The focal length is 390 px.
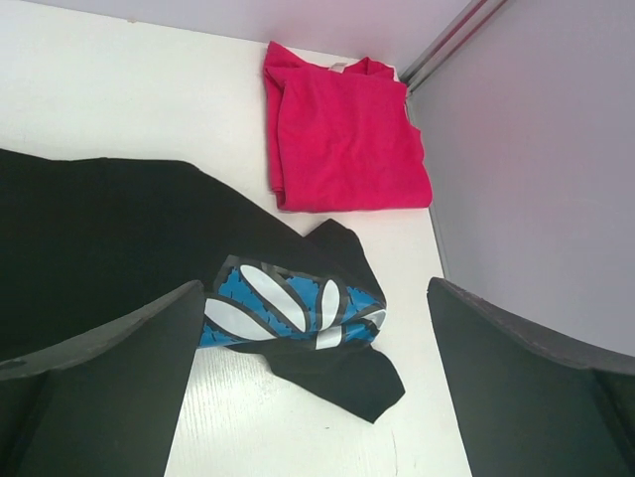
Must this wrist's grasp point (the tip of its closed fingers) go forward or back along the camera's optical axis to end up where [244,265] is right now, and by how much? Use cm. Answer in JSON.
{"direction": "forward", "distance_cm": 22.8}

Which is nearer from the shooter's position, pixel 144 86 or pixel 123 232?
pixel 123 232

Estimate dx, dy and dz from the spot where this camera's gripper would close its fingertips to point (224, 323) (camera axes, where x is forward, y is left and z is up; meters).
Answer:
(0.207, 0.085, -0.056)

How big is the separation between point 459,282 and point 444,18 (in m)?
0.399

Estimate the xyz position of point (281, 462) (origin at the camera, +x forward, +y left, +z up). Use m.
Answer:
(0.410, 0.040, -0.233)

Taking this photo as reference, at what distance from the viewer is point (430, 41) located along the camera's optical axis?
605 mm

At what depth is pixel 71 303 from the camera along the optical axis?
0.342 m

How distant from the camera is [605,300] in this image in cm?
43.1

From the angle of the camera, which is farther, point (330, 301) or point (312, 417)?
point (312, 417)

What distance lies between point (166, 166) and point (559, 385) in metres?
0.424

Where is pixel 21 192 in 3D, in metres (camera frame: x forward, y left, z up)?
(0.335, 0.260, 0.045)

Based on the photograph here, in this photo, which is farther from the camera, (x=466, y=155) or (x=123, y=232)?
(x=466, y=155)

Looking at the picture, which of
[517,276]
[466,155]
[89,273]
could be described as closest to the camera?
[89,273]

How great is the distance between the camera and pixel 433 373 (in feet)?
1.693

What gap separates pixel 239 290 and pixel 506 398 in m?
0.304

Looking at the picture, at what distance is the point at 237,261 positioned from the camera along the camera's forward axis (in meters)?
0.377

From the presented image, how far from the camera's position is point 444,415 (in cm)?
50.6

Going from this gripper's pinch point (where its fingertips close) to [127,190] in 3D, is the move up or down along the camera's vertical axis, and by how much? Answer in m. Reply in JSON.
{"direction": "up", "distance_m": 0.072}

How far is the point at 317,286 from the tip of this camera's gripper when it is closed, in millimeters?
233

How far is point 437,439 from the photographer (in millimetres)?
492

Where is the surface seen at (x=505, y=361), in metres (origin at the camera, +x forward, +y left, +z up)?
(0.090, -0.044, -0.027)

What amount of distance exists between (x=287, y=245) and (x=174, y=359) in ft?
0.929

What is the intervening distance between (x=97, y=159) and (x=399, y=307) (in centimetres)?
39.8

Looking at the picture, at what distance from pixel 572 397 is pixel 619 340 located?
46.4 cm

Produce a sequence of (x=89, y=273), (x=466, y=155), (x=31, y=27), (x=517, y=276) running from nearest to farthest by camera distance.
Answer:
(x=89, y=273) → (x=31, y=27) → (x=517, y=276) → (x=466, y=155)

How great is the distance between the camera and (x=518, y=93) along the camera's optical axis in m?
0.510

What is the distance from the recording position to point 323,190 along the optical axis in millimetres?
493
